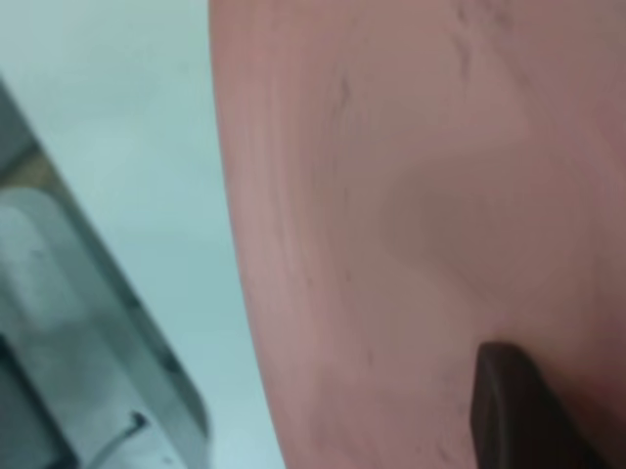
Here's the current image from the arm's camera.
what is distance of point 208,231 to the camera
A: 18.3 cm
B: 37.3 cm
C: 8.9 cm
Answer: B: 37.3 cm
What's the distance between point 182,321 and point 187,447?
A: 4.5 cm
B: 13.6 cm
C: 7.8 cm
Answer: C: 7.8 cm
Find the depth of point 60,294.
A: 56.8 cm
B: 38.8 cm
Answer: B: 38.8 cm
